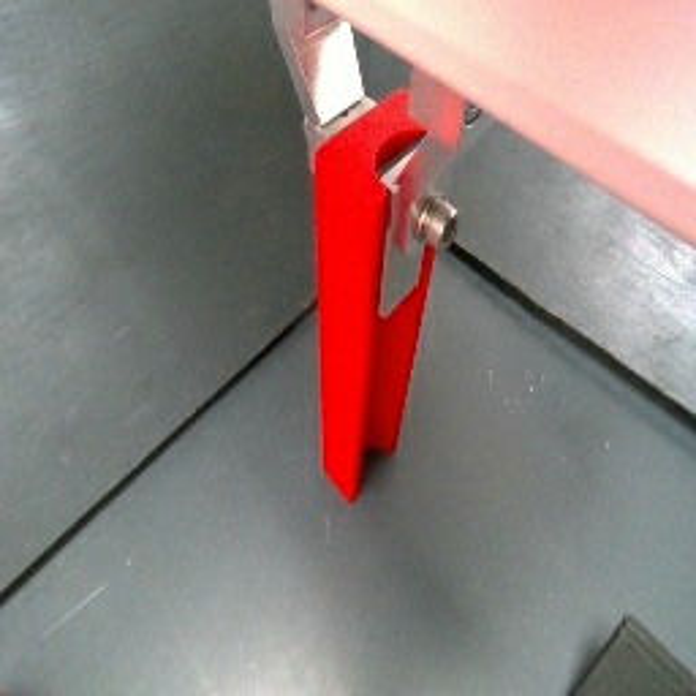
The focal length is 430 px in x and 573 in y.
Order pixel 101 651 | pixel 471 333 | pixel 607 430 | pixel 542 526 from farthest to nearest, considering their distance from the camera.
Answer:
pixel 471 333, pixel 607 430, pixel 542 526, pixel 101 651

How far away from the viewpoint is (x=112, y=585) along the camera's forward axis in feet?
0.69

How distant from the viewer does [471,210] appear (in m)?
0.30

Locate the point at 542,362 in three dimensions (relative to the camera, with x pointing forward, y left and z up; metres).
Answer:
(0.269, -0.128, -0.006)

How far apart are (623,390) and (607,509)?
0.07 metres

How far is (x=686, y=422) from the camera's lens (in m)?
0.24

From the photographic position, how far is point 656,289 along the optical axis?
246 mm

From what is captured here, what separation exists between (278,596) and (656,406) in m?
0.23

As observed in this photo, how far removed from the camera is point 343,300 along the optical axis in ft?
0.53

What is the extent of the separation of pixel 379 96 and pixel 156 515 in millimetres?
260

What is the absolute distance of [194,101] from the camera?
24.5cm

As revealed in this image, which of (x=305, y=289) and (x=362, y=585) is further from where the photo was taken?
(x=305, y=289)

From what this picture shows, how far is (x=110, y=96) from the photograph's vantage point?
22.3cm

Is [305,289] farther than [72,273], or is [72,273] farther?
[305,289]

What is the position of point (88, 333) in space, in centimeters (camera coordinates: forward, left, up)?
(21.9, 13.0, 0.7)

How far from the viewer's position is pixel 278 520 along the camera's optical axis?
0.735 feet

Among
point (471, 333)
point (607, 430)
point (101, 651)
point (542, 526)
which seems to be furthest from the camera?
point (471, 333)

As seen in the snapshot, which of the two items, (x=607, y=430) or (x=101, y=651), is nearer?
(x=101, y=651)

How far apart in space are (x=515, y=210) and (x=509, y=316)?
0.179ft

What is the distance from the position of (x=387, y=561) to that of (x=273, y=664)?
64 mm

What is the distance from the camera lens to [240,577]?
211 millimetres

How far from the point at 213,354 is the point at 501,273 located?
0.20 meters

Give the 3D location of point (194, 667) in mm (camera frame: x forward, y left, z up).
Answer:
(192, 66, -108)
